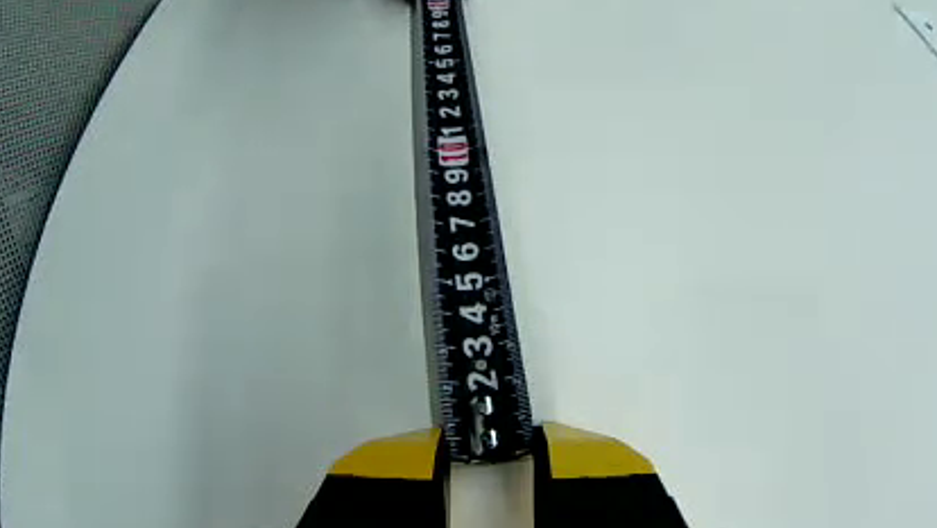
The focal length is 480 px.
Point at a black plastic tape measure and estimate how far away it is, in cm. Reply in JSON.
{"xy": [478, 372], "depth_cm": 11.6}
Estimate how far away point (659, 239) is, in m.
0.155
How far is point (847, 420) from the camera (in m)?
0.112
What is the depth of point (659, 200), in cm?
16.3
